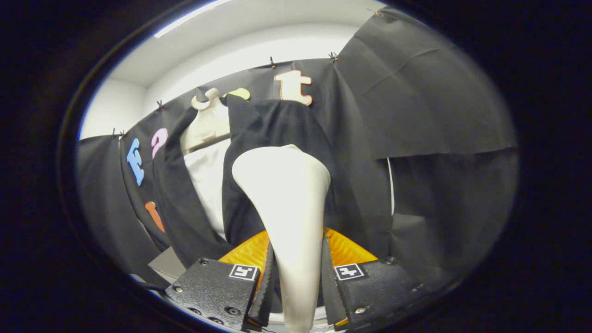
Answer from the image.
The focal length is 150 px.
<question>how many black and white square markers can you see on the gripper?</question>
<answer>two markers</answer>
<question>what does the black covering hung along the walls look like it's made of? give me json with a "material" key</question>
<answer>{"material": "fabric"}</answer>
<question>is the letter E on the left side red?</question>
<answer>no, it's blue</answer>
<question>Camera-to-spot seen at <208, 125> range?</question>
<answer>roughly 24.2 cm</answer>
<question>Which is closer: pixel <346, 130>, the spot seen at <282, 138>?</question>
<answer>the spot seen at <282, 138></answer>
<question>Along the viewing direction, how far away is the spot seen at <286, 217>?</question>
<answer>roughly 10.5 cm</answer>
